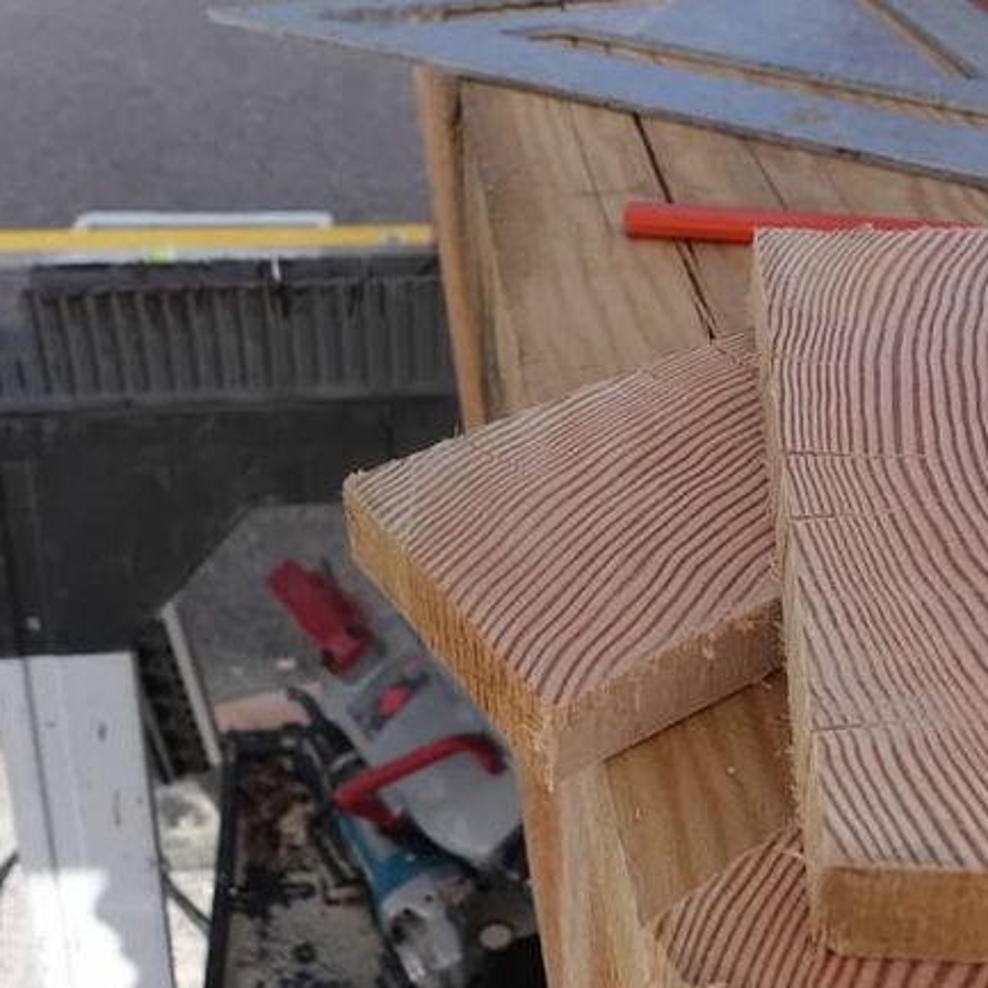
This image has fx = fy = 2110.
Prompt: Report the depth value at the triangular carpenter's square.
Response: Maybe 92.9 centimetres.

Prompt: Before I do anything, I need to know how wide the red pencil is.
Response: Around 1.4 centimetres, I'd say.

Prompt: How far does the cut wood plank at (x=603, y=548) lie from the point of view of this shot?
Response: The depth is 61.2 centimetres.

